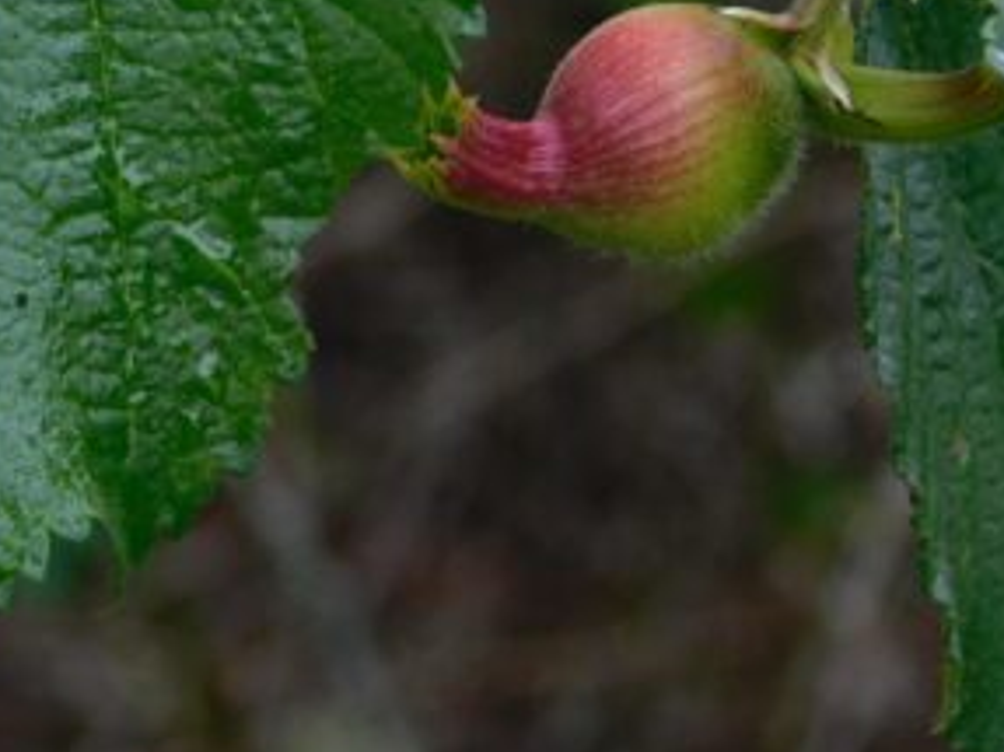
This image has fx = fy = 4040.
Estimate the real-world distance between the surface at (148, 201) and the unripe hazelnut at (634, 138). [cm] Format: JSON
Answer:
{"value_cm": 3.3}
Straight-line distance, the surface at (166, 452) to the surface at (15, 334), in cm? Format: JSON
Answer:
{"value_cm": 1.3}
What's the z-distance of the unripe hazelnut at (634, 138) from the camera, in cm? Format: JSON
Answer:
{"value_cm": 27.5}
